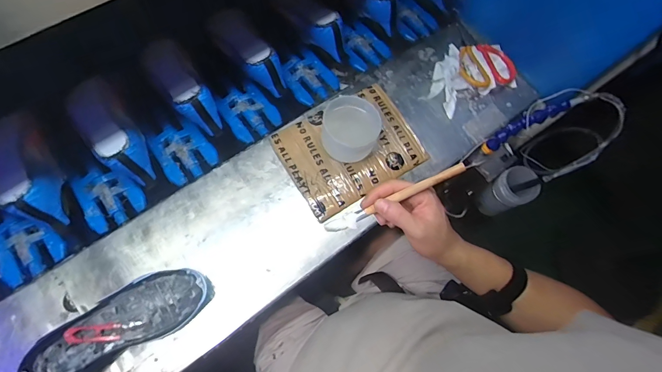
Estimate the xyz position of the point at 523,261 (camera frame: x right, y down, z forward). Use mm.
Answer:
(695, 274, 1249)

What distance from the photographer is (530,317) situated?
42.7 centimetres

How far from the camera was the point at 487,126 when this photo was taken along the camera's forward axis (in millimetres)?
672

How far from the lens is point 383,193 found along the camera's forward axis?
16.45 inches

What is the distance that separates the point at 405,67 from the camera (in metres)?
0.700

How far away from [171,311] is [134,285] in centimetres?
6.7

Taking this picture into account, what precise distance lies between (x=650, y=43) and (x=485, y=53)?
0.260 m

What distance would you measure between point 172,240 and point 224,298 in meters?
0.123

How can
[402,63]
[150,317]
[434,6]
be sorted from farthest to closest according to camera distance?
[434,6]
[402,63]
[150,317]

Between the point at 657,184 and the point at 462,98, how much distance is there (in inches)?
22.28

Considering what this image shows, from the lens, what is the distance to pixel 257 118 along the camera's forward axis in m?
0.661

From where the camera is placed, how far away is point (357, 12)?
0.773 meters

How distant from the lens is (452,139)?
66.5cm

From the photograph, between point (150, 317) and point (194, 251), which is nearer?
point (150, 317)

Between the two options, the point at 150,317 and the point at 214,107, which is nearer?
the point at 150,317

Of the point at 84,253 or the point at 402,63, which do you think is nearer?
the point at 84,253

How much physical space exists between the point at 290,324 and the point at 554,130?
2.275ft

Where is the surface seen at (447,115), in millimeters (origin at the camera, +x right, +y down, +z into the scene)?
(225, -137, 670)

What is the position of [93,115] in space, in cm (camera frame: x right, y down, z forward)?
(-39.0, -11.5, 56.9)

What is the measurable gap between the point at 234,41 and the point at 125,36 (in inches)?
10.60

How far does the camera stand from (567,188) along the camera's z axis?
958mm

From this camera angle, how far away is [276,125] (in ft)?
2.205

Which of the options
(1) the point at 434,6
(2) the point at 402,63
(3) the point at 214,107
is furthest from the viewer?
(1) the point at 434,6
